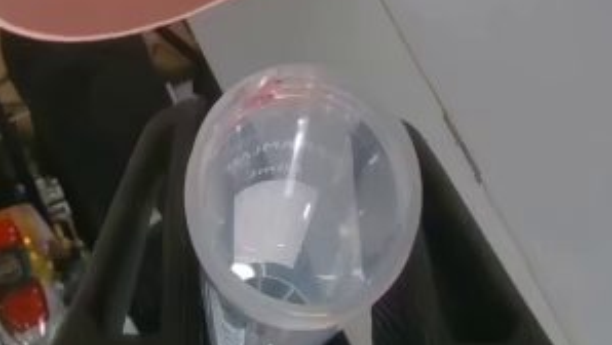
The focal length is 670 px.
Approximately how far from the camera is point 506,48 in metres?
0.339

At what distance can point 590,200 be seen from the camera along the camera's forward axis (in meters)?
0.337

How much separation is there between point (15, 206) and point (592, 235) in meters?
0.664

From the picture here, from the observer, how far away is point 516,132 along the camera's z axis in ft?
1.188

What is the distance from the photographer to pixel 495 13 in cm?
33.5

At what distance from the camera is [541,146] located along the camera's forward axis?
351 mm

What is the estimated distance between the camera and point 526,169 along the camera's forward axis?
369 millimetres

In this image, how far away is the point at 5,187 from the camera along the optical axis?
80.1cm

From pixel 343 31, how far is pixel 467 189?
0.141 m

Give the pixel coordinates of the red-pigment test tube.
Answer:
(302, 224)

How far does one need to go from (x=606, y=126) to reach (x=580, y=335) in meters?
0.141

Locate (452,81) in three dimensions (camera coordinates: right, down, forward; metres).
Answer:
(0.082, -0.052, 0.390)

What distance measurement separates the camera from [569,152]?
33.4 cm

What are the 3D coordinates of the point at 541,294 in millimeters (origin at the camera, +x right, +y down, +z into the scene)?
(134, 70, 405)
